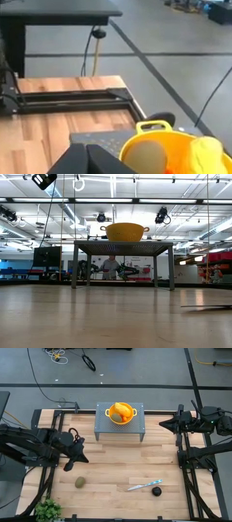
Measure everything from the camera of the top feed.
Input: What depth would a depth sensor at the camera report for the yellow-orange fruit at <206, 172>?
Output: 0.39 meters.
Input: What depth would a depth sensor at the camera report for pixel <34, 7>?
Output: 1.10 meters.
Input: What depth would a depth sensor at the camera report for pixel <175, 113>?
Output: 2.54 meters.
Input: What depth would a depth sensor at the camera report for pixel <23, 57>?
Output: 1.16 meters.
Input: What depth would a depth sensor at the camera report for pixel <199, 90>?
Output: 2.91 meters.
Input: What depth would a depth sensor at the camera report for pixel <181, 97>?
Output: 2.76 meters.
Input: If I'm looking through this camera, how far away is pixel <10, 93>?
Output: 0.82 meters.
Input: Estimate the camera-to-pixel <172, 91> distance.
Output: 2.82 meters.
